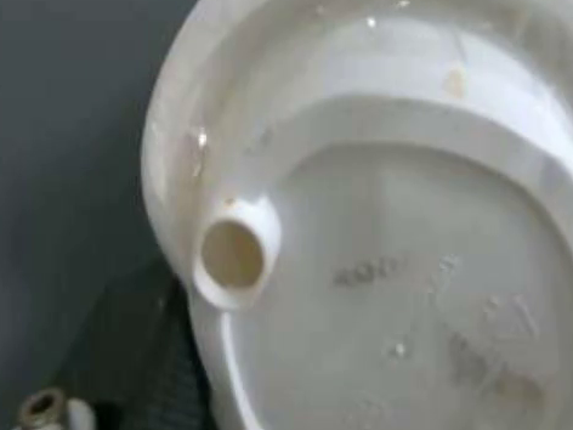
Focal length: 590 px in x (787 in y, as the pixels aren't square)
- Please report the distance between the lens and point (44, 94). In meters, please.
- Around 0.162 m.
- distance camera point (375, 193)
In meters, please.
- Around 0.089 m.
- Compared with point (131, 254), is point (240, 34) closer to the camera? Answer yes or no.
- Yes.
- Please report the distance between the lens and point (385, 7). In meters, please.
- Around 0.091 m.
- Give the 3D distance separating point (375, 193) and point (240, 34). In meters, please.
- Around 0.029 m.
